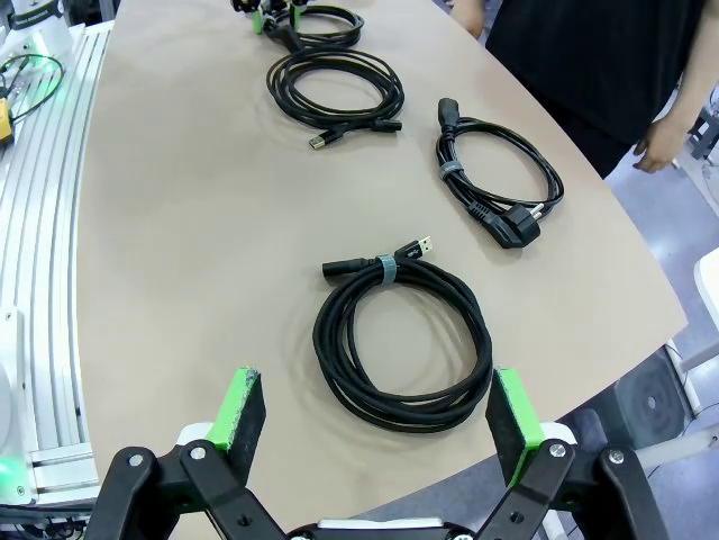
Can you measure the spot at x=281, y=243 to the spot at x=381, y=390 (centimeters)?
Around 14.2 centimeters.
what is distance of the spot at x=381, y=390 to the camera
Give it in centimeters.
Close to 28.1 centimeters.
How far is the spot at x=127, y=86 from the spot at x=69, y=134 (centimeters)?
Looks like 25.2 centimeters.
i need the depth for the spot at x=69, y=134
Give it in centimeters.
54.3 centimeters from the camera.
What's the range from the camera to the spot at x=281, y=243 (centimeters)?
32.8 centimeters from the camera.
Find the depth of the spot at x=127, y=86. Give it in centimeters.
About 40.8 centimeters.
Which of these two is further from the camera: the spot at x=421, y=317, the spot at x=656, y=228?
The spot at x=656, y=228.
